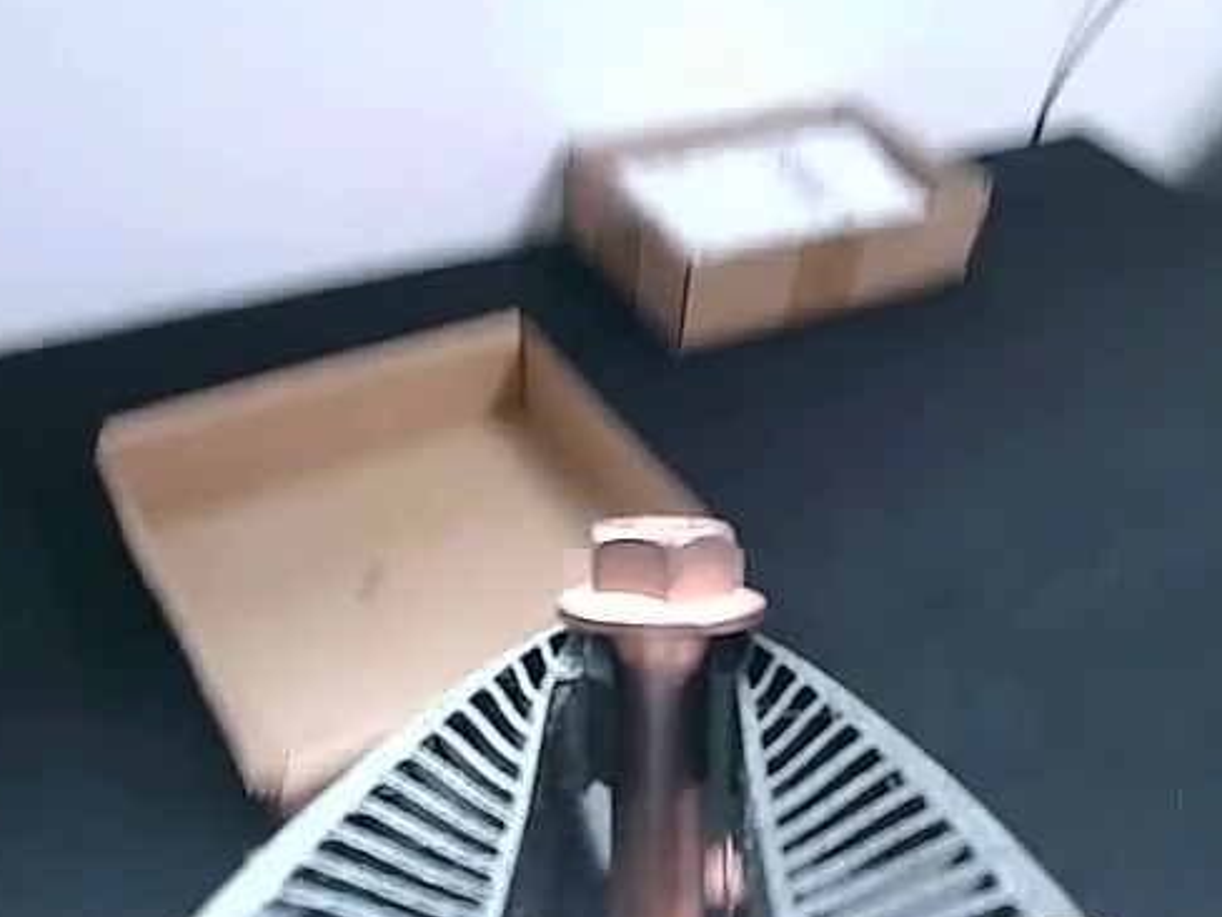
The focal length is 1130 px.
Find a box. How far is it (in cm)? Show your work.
Location: (341, 519)
Edge pixels: (176, 633), (558, 357)
Size in pixels = √((558 − 176)² + (633 − 357)²) = 471 px
True size ≈ 19.2 cm
Distance from the camera = focal length × true size / size in pixels = 1130 × 19.2 / 471 = 46.1 cm
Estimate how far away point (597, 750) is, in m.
0.12
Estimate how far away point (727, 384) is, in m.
0.58
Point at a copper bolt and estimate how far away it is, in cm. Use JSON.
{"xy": [657, 732], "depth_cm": 12.0}
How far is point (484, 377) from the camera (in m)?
0.52
